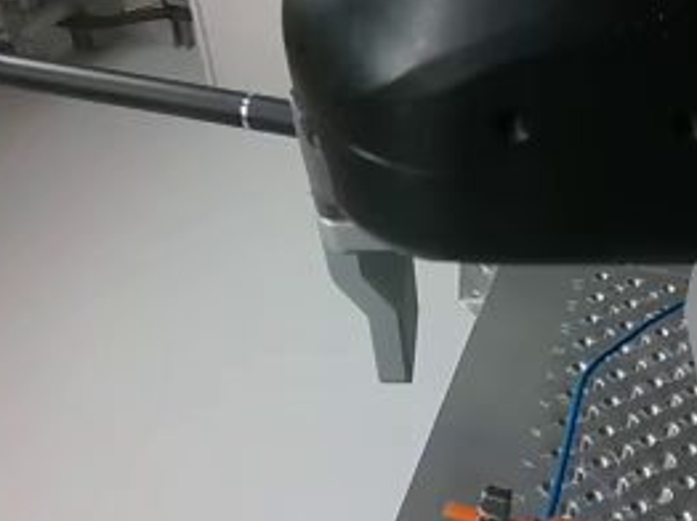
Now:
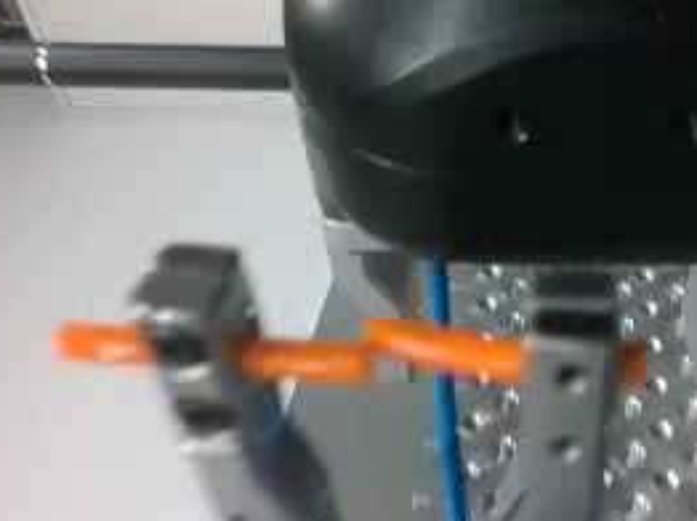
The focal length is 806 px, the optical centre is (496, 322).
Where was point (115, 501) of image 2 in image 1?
[212, 453]
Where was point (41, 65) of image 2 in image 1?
[243, 111]
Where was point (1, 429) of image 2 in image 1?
[122, 373]
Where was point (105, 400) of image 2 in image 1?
[213, 362]
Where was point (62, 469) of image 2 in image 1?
[170, 417]
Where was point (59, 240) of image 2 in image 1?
[191, 210]
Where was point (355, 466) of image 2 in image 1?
[468, 500]
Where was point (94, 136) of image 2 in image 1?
hidden
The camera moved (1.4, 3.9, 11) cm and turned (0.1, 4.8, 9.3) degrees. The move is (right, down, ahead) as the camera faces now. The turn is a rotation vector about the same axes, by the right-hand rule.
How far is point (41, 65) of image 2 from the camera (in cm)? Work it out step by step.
Match in image 1: (243, 111)
Lens distortion: small
With the camera's turn undone = (243, 111) rotated by (-0.1, -4.8, -9.3) degrees = (135, 156)
Disparity in x = 135 − 41 = 94 px
Pixels from centre = 135 − 496 = -361 px
Depth = (focal length × move right − pixels from centre × move ahead) ÷ disparity = (806 × 1.4 − (-361) × 11) ÷ 94 = (1128.4 − (-3971)) ÷ 94 = 5099.4 ÷ 94 = 54.2 cm
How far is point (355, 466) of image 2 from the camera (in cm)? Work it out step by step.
Match in image 1: (468, 500)
Lens distortion: small
With the camera's turn undone = (468, 500) rotated by (-0.1, -4.8, -9.3) degrees = (430, 510)
Disparity in x = 430 − 355 = 75 px
Pixels from centre = 430 − 496 = -66 px
Depth = (focal length × move right − pixels from centre × move ahead) ÷ disparity = (806 × 1.4 − (-66) × 11) ÷ 75 = (1128.4 − (-726)) ÷ 75 = 1854.4 ÷ 75 = 24.7 cm
